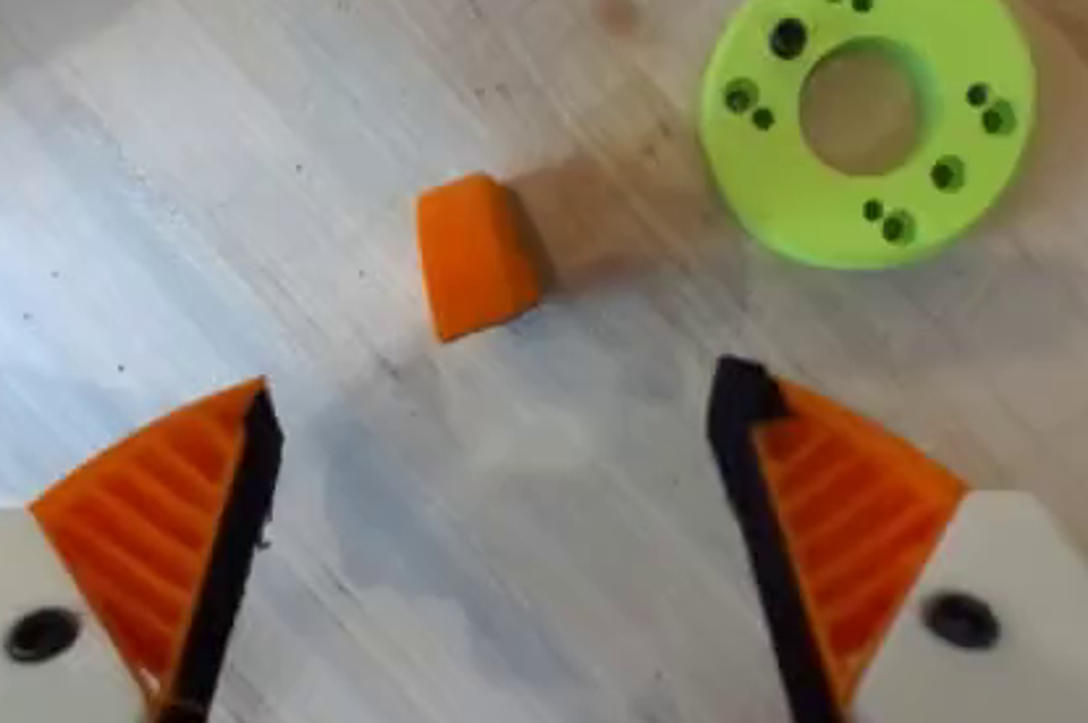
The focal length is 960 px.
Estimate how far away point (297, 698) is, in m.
0.327
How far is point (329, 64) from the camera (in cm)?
30.6
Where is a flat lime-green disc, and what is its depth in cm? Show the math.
Location: (866, 106)
Edge pixels: (703, 107), (1034, 107)
Size in the image = 1034 − 703 = 331 px
True size ≈ 9.0 cm
Depth = focal length × true size / size in the image = 960 × 9.0 / 331 = 26.1 cm
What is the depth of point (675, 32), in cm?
29.2
